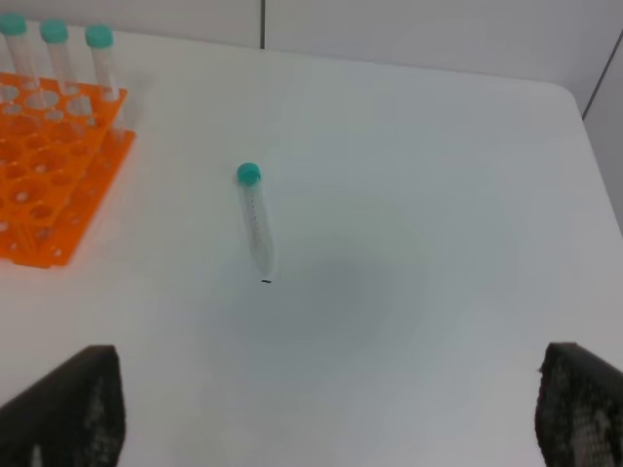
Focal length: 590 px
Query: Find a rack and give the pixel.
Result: (49, 176)
